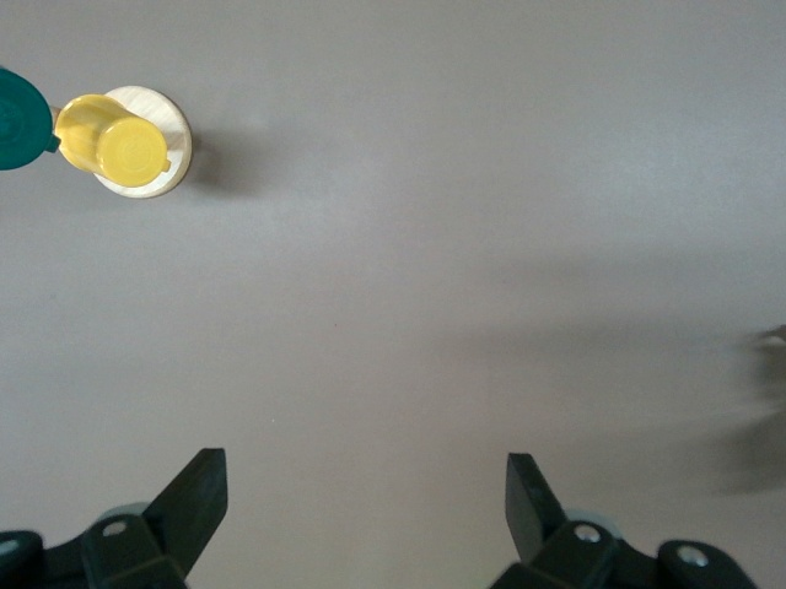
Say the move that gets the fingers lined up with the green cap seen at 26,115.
240mm to the left and 172mm up
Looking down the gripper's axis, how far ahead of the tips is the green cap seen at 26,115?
170mm
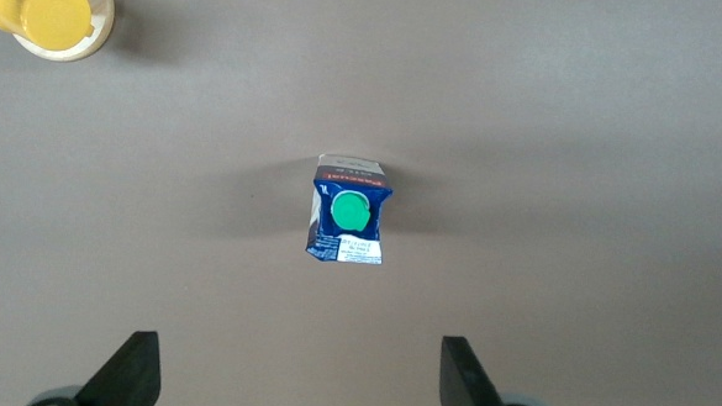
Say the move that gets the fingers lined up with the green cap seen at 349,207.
26mm to the right and 18mm up
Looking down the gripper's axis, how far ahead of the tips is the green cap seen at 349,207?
250mm
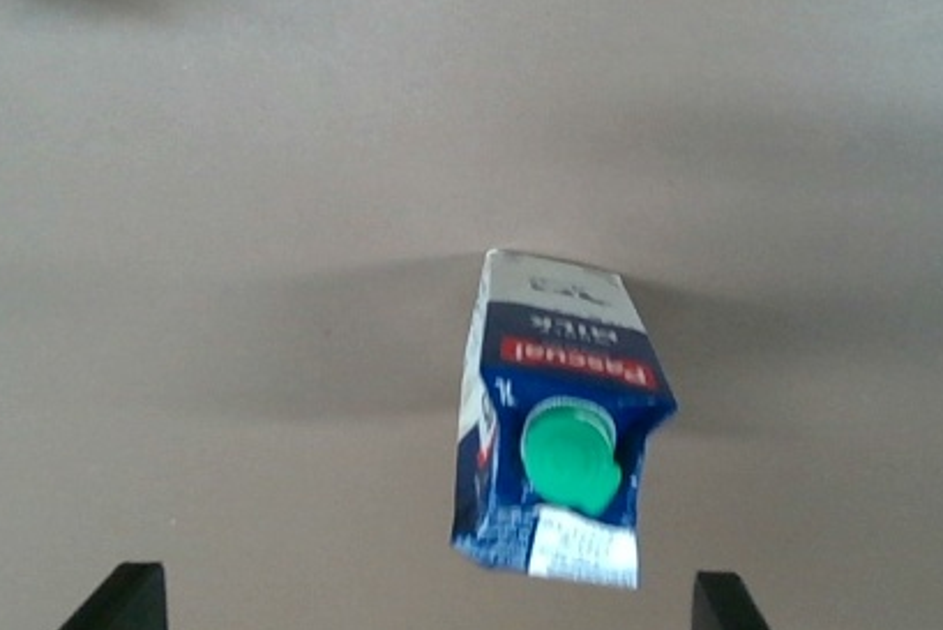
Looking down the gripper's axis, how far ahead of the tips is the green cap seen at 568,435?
139mm
